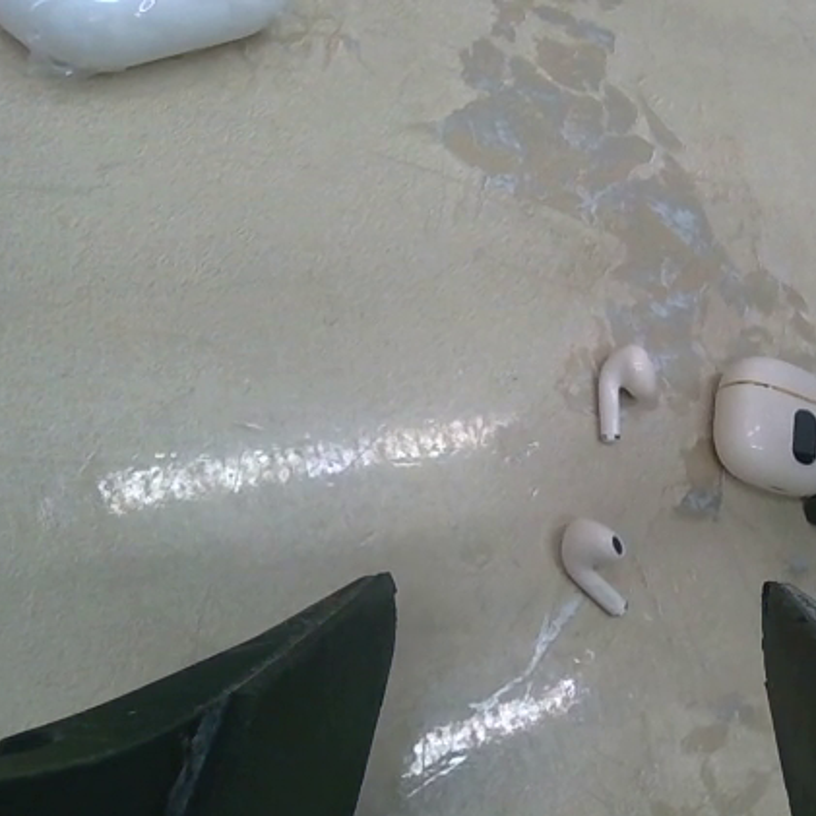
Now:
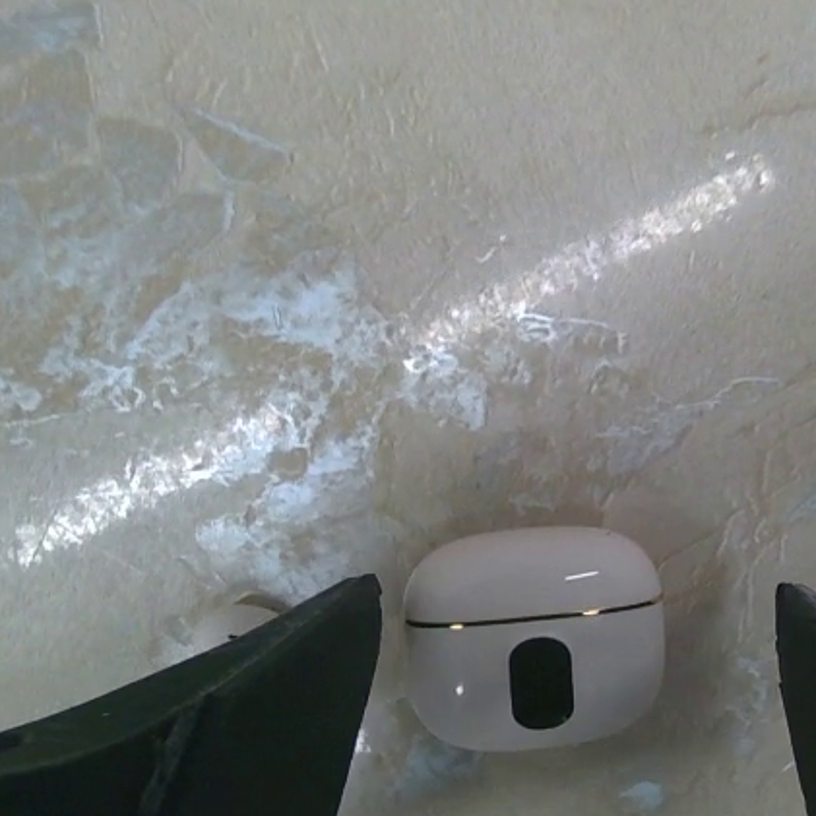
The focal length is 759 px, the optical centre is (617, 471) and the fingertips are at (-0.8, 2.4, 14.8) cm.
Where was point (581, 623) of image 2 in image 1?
out of view
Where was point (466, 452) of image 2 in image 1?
[737, 327]
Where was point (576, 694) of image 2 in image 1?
out of view
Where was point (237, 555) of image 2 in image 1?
[624, 329]
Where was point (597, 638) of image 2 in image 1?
out of view
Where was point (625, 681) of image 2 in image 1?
out of view
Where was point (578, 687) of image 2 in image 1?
out of view
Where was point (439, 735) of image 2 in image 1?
[726, 466]
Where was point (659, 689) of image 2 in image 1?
out of view
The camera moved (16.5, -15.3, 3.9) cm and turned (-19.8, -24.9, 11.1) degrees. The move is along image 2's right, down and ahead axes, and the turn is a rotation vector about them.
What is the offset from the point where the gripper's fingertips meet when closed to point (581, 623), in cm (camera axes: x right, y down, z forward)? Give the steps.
Match in image 1: out of view, so can't triangulate
Depth ≈ 14.8 cm
Right of the camera = (x − centre x) × depth / focal length = (581 − 617) × 14.8 / 759 = -0.7 cm
Down from the camera = (y − centre y) × depth / focal length = (623 − 471) × 14.8 / 759 = 3.0 cm
From the fingertips = (right, down, depth) − fingertips = (-0.7, 3.0, 14.8) − (-0.8, 2.4, 14.8) = (0.1, 0.6, 0.0) cm
If I closed now, would that point be between the fingertips? yes
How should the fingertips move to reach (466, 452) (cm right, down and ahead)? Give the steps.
Match in image 1: (737, 327)
Lens distortion: small
Without the rotation = (737, 327) rotated by (19.8, 24.9, -11.1) degrees = (1108, -114)
Disparity in x = 1108 − 466 = 642 px
Pixels from centre = 1108 − 617 = 491 px
Depth = (focal length × move right − pixels from centre × move ahead) / disparity = (759 × 16.5 − 491 × 3.9) / 642 = (12523.5 − 1914.9) / 642 = 10608.6 / 642 = 16.5 cm
Right of the camera = (x − centre x) × depth / focal length = (466 − 617) × 16.5 / 759 = -3.3 cm
Down from the camera = (y − centre y) × depth / focal length = (452 − 471) × 16.5 / 759 = -0.4 cm
From the fingertips = (right, down, depth) − fingertips = (-3.3, -0.4, 16.5) − (-0.8, 2.4, 14.8) = (-2.5, -2.8, 1.7) cm
If I closed now, would that point be between the fingertips? no
